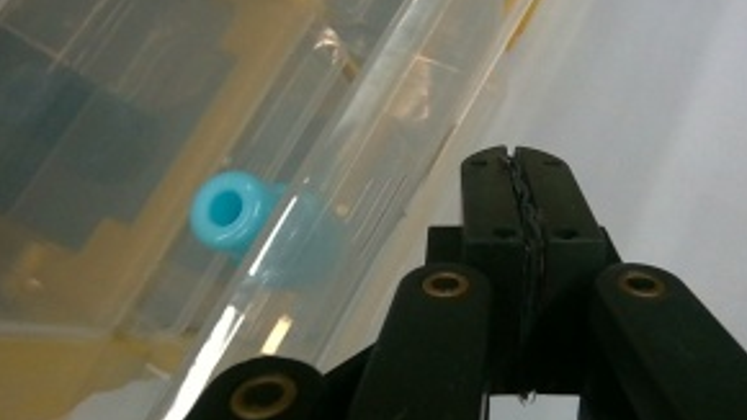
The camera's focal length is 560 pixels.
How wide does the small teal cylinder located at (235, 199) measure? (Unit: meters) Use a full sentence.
The width of the small teal cylinder located at (235, 199) is 0.016 m.
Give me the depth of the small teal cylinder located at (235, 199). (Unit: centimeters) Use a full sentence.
The camera is separated from the small teal cylinder located at (235, 199) by 12.4 cm.
